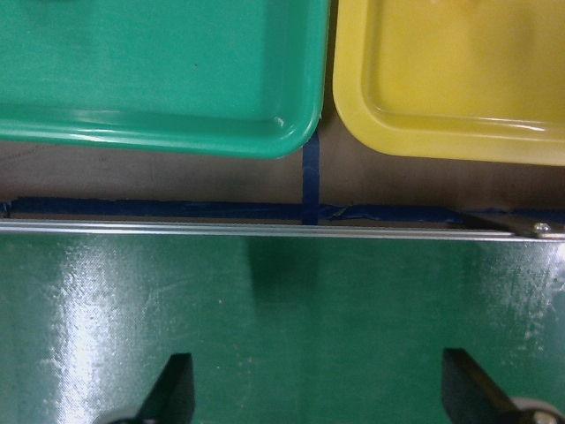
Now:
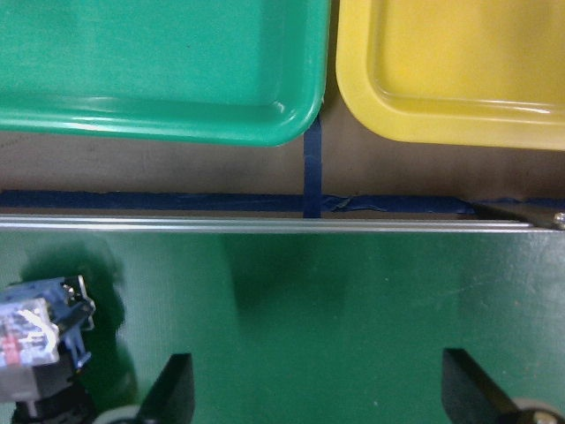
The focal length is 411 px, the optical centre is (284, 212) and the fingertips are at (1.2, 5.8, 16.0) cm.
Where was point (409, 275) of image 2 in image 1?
[405, 279]
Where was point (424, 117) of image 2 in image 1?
[415, 132]
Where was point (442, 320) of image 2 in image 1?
[439, 321]
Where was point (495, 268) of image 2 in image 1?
[485, 274]
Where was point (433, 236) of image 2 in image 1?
[427, 243]
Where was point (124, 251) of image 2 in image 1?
[138, 254]
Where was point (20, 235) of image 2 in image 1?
[39, 238]
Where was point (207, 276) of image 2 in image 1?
[217, 277]
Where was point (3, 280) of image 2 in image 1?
[21, 281]
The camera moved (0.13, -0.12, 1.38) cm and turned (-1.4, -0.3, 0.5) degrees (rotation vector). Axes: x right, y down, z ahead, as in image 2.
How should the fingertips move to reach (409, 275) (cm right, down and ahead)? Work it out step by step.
Match in image 1: (405, 279)
Lens distortion: small
With the camera's turn undone = (405, 279) rotated by (1.4, 0.3, -0.5) degrees = (407, 268)
Shift in y = 268 - 275 = -7 px, too small to triangulate
Depth by eye ≈ 17.1 cm
Right of the camera = (x - centre x) × depth / focal length = (409 - 284) × 17.1 / 411 = 5.2 cm
Down from the camera = (y - centre y) × depth / focal length = (275 - 212) × 17.1 / 411 = 2.6 cm
From the fingertips = (right, down, depth) - fingertips = (5.2, 2.6, 17.1) - (1.2, 5.8, 16.0) = (4.0, -3.2, 1.1) cm
Between the fingers? no
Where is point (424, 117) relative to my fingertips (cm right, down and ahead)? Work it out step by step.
Match in image 1: (415, 132)
Lens distortion: small
With the camera's turn undone = (415, 132) rotated by (1.4, 0.3, -0.5) degrees = (417, 120)
Shift in x = 417 - 424 = -7 px, too small to triangulate
Depth by eye ≈ 19.6 cm
Right of the camera = (x - centre x) × depth / focal length = (424 - 284) × 19.6 / 411 = 6.7 cm
Down from the camera = (y - centre y) × depth / focal length = (117 - 212) × 19.6 / 411 = -4.5 cm
From the fingertips = (right, down, depth) - fingertips = (6.7, -4.5, 19.6) - (1.2, 5.8, 16.0) = (5.5, -10.3, 3.6) cm
Between the fingers? no
